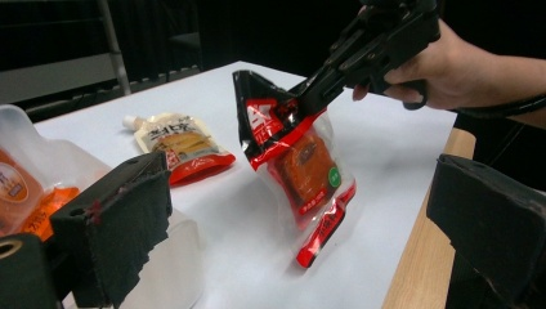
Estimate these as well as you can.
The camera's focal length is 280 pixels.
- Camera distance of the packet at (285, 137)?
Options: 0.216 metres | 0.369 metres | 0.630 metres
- 0.216 metres
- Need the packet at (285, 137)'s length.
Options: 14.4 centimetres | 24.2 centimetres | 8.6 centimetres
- 14.4 centimetres
